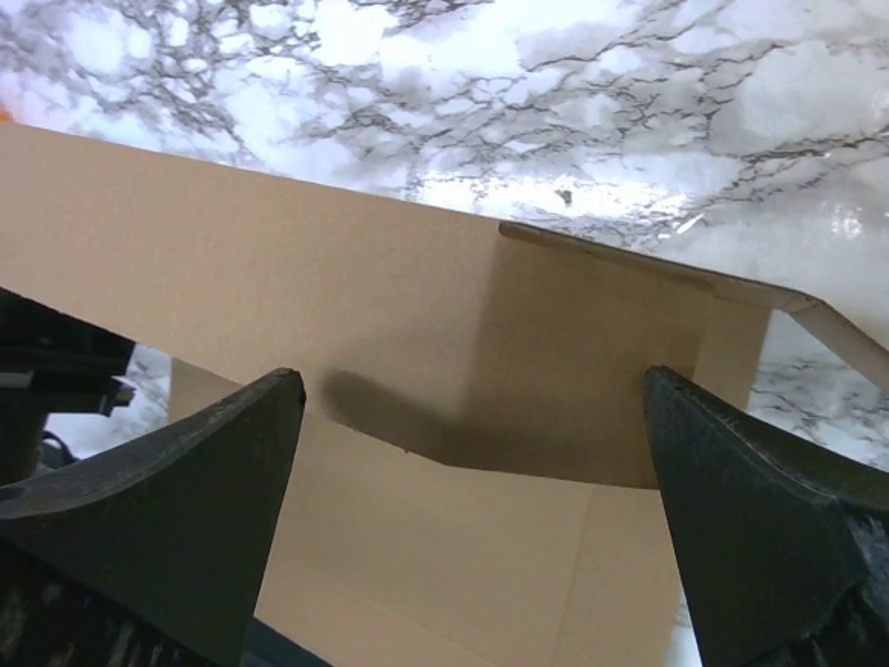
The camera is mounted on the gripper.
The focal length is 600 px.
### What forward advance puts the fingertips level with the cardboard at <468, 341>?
Around 0.7 cm forward.

